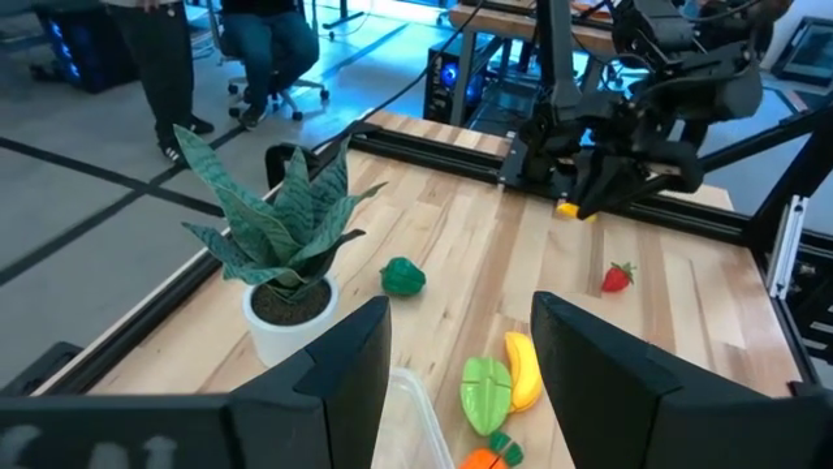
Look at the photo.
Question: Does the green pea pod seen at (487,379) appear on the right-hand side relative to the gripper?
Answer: Yep.

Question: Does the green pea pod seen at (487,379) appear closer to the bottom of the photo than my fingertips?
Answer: Yep.

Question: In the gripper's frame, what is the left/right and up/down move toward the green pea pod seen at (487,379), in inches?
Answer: 2.2 right, 8.7 down

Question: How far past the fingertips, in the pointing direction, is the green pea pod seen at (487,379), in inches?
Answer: 9.9

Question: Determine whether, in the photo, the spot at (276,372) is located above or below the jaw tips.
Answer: Below.

